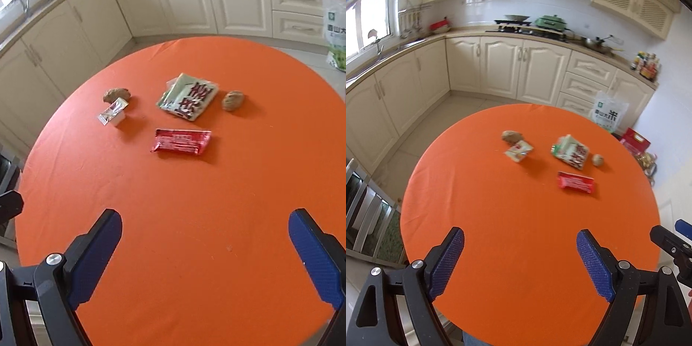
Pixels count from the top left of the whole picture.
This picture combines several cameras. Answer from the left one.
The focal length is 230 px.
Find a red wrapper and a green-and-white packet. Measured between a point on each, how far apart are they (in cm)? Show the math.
Red wrapper: at (181, 141), depth ~ 30.4 cm
Green-and-white packet: at (188, 97), depth ~ 33.0 cm
Offset across the image ~ 6.7 cm
Depth offset = 33.0 - 30.4 = 2.6 cm
Total distance = sqrt(offset across the image**2 + depth offset**2) = sqrt(6.7**2 + 2.6**2) = 7.2 cm
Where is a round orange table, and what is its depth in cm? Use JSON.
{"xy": [194, 238], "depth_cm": 23.8}
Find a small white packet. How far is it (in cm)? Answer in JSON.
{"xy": [113, 114], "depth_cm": 34.6}
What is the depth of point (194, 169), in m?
0.284
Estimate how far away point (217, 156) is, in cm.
28.6
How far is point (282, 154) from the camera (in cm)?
26.9
